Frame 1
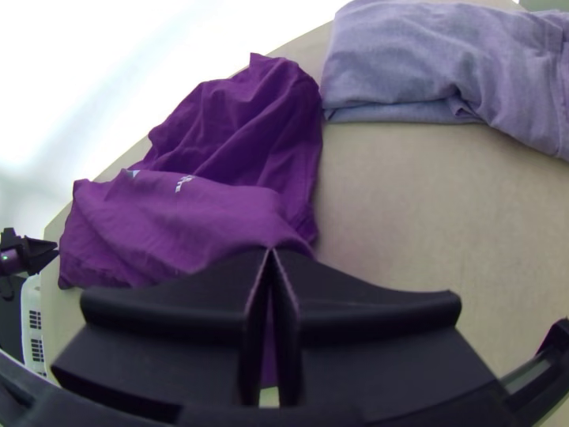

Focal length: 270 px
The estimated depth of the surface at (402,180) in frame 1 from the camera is 215 mm.
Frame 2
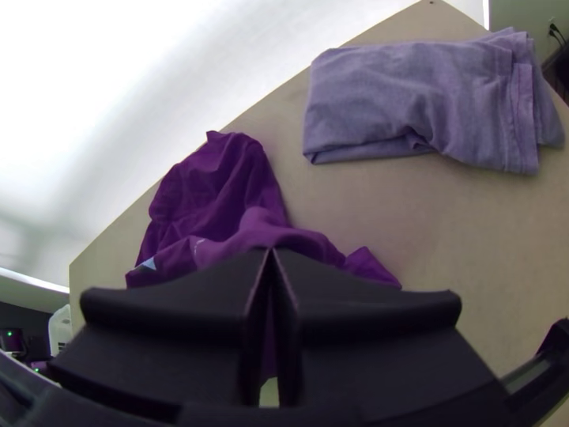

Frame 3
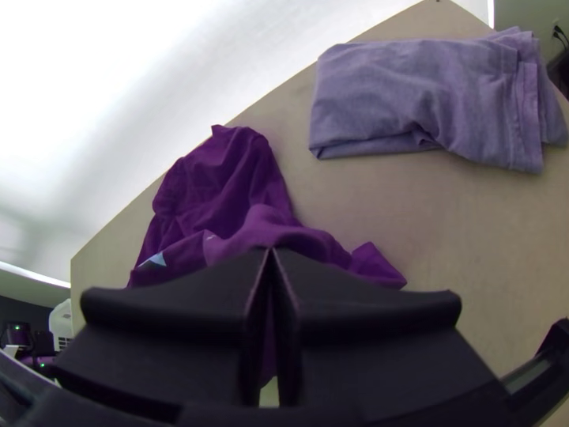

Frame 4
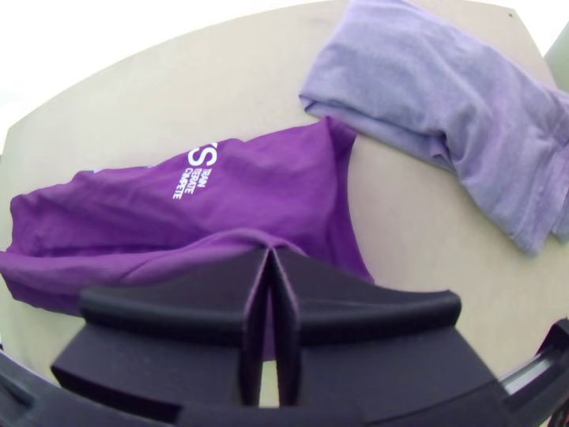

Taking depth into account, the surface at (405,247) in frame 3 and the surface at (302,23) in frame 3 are 371 mm apart.
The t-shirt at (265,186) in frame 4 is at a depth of 194 mm.
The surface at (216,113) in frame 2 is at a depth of 471 mm.
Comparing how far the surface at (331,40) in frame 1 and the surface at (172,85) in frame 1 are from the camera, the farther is the surface at (172,85) in frame 1.
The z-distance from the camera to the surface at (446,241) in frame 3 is 238 mm.
